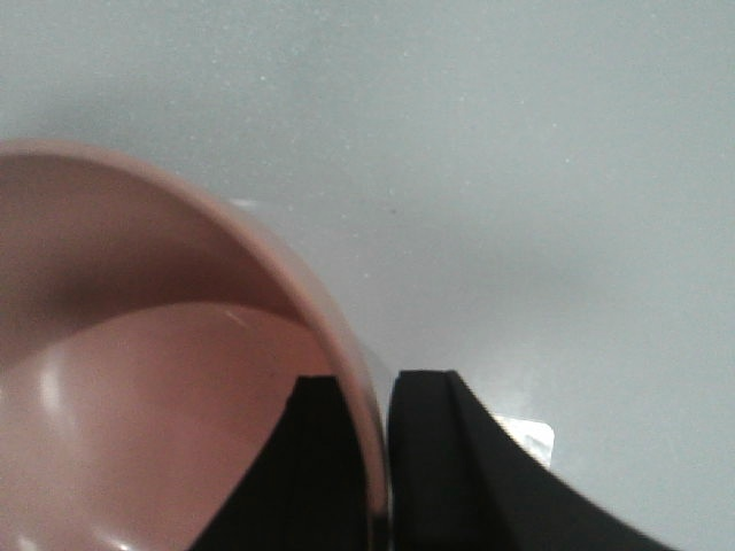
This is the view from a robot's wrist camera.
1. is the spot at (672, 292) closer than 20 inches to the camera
yes
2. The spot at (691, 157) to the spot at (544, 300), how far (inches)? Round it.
about 2 inches
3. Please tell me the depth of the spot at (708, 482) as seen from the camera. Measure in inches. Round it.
about 7 inches
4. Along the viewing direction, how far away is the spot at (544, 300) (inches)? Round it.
about 7 inches
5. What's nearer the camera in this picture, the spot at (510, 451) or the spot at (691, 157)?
the spot at (510, 451)
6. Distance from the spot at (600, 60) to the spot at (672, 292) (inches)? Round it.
about 3 inches
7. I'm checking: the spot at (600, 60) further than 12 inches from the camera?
no
